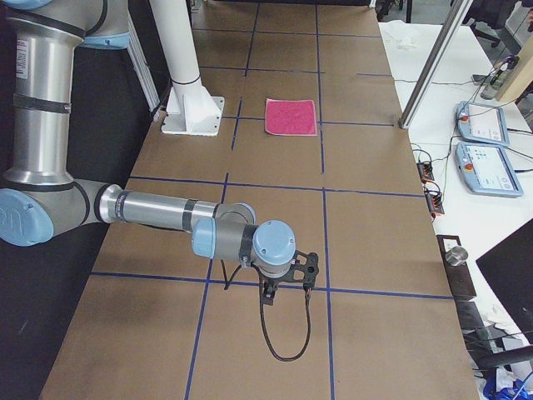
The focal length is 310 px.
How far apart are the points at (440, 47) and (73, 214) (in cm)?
127.7
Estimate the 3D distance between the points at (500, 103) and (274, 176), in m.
1.393
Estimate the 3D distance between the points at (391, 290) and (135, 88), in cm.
135.4
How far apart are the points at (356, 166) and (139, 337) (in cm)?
101.6
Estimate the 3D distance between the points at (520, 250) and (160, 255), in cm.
108.3
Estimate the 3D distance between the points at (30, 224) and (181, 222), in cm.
27.8
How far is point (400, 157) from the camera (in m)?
1.337
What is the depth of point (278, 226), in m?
0.553
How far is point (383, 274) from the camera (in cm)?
103.4
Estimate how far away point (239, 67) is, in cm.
171.3
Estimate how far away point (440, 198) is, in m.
1.285
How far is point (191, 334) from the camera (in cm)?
92.9
